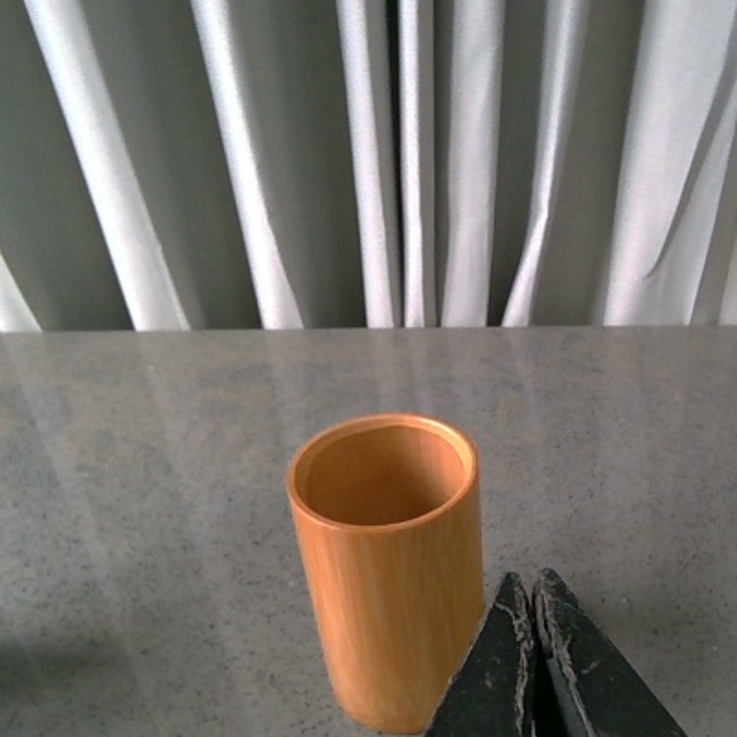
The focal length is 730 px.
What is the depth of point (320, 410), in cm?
58.7
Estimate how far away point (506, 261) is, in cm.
67.6
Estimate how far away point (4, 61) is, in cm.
61.0
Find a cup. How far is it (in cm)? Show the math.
Pixel: (383, 487)
Endpoints: (379, 416), (396, 732)
Size in pixels = sqrt((396 - 379)^2 + (732 - 416)^2) = 316 px
Physical size: about 14.9 cm
Depth = focal length * physical size / size in pixels = 730 * 14.9 / 316 = 34.4 cm
